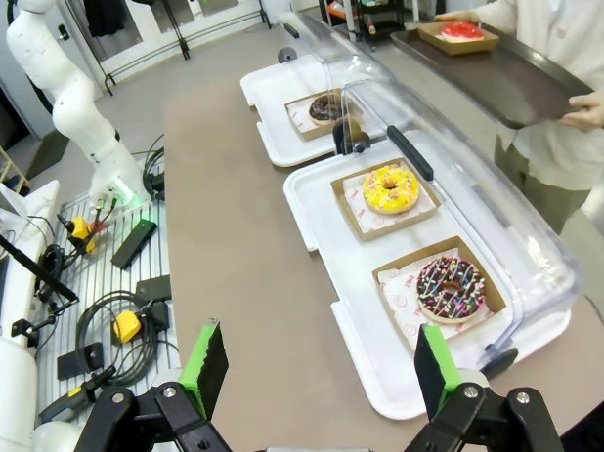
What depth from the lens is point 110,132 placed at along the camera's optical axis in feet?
2.799

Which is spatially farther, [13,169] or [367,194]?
[13,169]

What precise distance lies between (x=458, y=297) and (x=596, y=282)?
1.393 m

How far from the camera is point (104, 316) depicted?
0.740m

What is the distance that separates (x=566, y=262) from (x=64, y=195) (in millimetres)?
3204

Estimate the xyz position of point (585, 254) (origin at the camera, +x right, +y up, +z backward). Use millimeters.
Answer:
(1346, -125, -1294)

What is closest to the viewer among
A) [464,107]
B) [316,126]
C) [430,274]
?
[430,274]

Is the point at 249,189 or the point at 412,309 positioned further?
the point at 249,189

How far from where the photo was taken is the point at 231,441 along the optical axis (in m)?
0.403

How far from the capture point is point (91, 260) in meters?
0.871

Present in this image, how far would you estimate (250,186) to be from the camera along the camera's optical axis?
0.692 metres

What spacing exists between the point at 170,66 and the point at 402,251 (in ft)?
13.778

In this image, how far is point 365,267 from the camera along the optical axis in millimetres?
517

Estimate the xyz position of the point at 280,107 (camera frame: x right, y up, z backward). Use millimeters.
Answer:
(-52, 290, -837)

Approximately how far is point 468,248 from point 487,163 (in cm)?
14.1

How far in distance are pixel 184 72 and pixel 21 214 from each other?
3237mm

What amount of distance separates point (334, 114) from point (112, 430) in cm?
71.3

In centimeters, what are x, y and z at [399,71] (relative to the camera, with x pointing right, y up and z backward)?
(75.8, 121.3, -253.3)

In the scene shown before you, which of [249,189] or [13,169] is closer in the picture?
[249,189]

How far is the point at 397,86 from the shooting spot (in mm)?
521

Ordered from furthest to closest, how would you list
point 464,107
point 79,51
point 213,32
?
point 213,32 > point 79,51 > point 464,107

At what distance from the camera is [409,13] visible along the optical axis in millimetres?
3127

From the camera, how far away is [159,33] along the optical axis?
12.648ft
